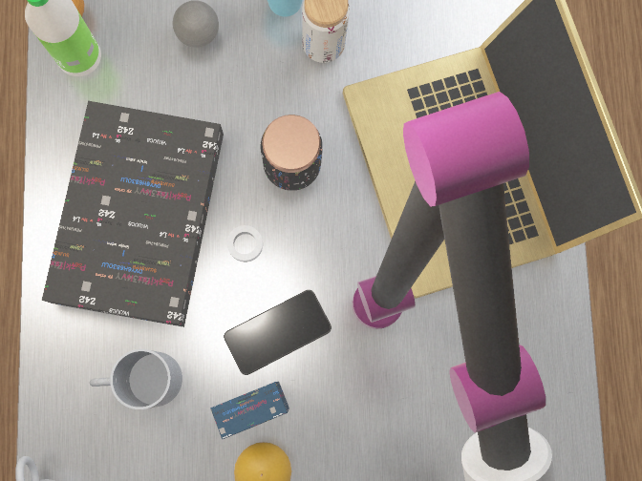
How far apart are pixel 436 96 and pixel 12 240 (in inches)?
45.46

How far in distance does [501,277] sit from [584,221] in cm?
60.4

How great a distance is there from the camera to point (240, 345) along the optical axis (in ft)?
3.786

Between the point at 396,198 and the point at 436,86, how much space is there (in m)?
0.180

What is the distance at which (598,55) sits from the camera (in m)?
2.039

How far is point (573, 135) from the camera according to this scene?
1080 millimetres

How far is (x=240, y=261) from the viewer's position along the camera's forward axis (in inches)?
46.27

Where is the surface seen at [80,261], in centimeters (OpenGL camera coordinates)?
(-32.7, -2.8, -112.6)

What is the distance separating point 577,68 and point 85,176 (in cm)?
66.8

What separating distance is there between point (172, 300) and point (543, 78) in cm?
58.0

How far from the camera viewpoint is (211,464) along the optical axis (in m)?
1.134

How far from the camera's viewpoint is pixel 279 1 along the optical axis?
46.44 inches

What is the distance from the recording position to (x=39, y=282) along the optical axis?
1170 millimetres

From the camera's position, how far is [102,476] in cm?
112.8

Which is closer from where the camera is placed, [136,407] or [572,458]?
[136,407]

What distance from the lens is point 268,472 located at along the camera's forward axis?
106.7cm

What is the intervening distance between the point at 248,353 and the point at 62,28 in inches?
19.66

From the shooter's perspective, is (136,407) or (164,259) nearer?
(136,407)

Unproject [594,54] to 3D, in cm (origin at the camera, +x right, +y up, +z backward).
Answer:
(67.2, 45.6, -204.0)

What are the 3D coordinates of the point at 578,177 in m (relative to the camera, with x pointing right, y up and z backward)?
(0.338, 0.084, -1.092)
